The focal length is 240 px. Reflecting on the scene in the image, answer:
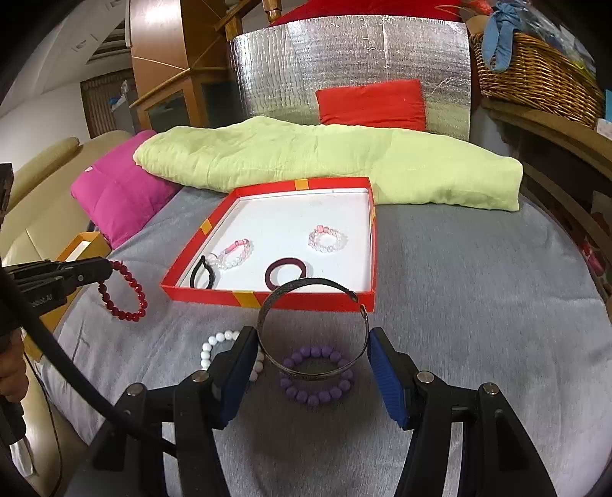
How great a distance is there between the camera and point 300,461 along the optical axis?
0.425ft

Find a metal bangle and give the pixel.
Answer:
[312,325]

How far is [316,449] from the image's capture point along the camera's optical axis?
0.447 ft

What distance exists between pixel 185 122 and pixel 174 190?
51.7 cm

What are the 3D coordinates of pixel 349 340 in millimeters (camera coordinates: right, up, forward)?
(35, -64, 203)

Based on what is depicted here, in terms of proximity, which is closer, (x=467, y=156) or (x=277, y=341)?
(x=277, y=341)

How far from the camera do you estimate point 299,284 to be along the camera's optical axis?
0.141m

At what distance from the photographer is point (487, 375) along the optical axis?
0.148 metres

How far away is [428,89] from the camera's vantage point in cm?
60.7

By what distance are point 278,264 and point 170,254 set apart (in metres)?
0.215

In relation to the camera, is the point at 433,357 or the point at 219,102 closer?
the point at 433,357

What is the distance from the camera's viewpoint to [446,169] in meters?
0.334

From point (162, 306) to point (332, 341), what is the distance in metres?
0.225

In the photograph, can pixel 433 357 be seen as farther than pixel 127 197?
No

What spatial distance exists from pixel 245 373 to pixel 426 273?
0.755 feet

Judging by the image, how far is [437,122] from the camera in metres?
0.678

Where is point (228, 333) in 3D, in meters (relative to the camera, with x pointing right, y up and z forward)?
(-0.080, -0.063, 0.216)

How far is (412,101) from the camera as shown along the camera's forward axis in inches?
24.60
